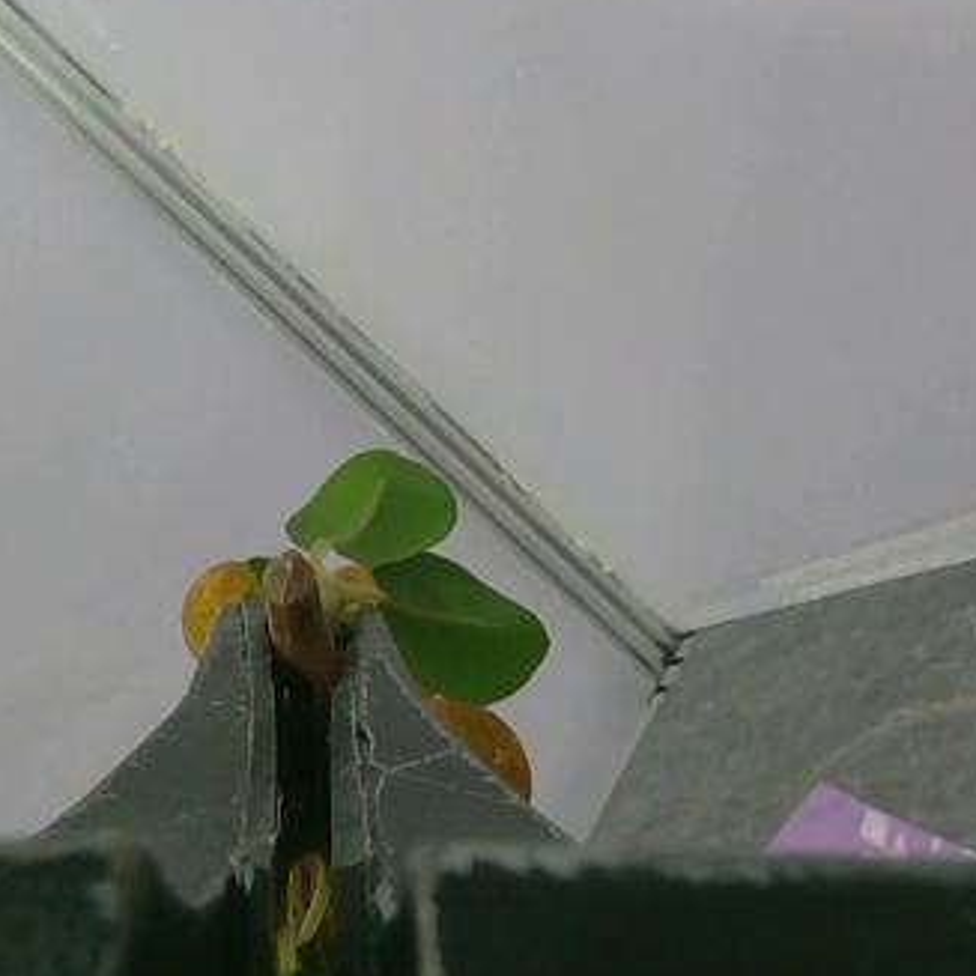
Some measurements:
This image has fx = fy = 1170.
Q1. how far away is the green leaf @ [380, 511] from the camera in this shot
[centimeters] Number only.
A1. 16.9

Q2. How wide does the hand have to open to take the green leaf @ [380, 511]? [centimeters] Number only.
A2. 1.7

